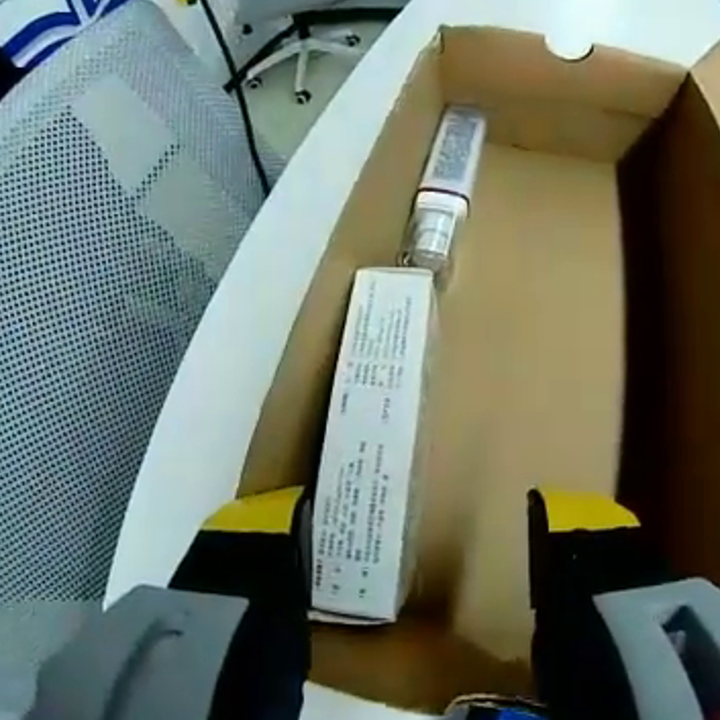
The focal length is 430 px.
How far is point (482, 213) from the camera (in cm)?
24.8
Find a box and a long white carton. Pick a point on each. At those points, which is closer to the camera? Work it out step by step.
Box: pixel (665, 337), depth ≈ 19.2 cm
Long white carton: pixel (366, 506), depth ≈ 11.4 cm
Comparison: 11.4 < 19.2
Closer to the camera: long white carton
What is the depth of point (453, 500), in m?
0.171
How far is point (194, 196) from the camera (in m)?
0.266
